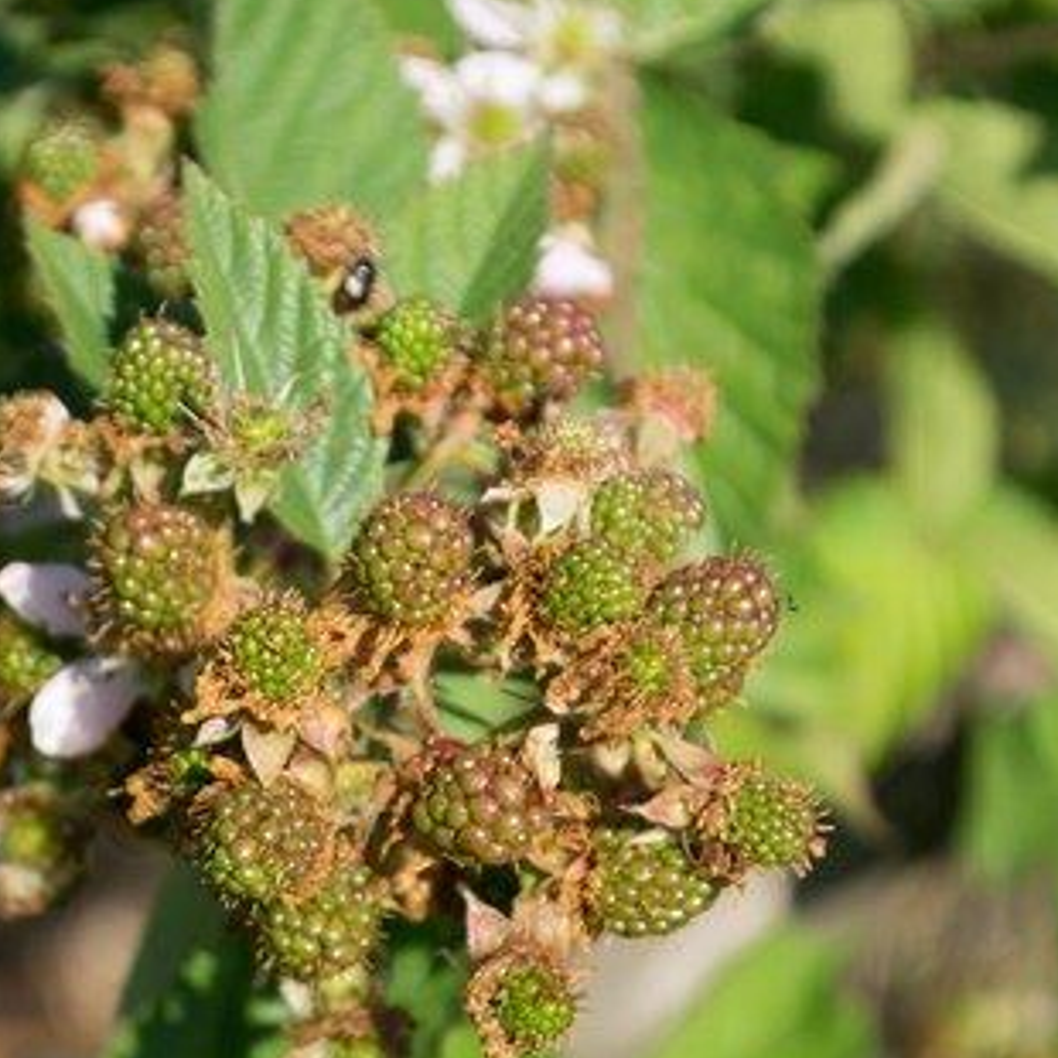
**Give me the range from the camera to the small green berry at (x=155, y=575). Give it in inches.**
I'd estimate 13.4 in.

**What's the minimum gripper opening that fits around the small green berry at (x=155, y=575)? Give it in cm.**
About 1.4 cm.

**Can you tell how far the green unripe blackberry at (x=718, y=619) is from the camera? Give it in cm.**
Around 34.1 cm.

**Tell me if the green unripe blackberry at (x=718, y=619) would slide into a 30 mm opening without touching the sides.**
Yes

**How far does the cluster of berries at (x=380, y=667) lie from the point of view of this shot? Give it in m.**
About 0.343 m from the camera.

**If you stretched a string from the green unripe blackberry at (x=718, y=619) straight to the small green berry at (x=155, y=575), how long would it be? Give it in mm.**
Roughly 53 mm.

